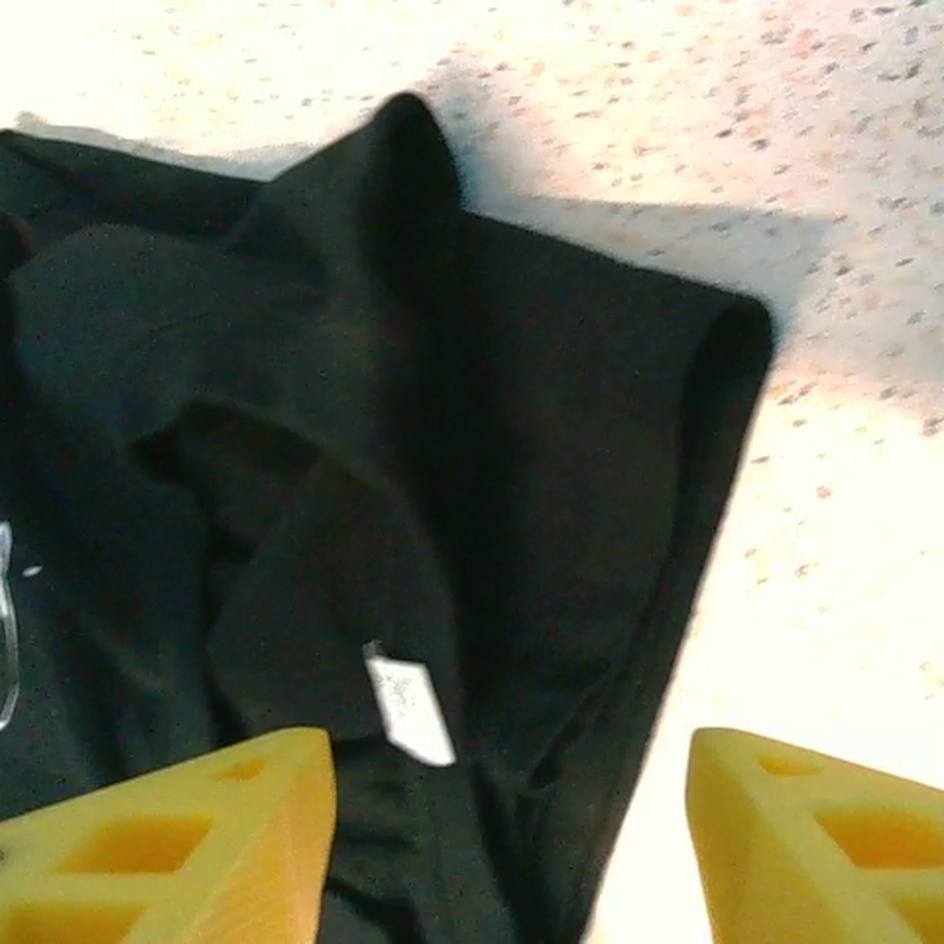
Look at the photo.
Within the camera frame, is the small white tag situated up or down from the black fabric at (303, 417)? Answer: down
Is the black fabric at (303, 417) offset to the left relative to the end effector? (yes/no) Answer: yes
Moving left or right — which one takes the gripper away from the small white tag? Answer: right
Can you tell me whether moving the gripper 20 centimeters forward would bring its fingertips beyond the black fabric at (303, 417)? (yes/no) Answer: yes
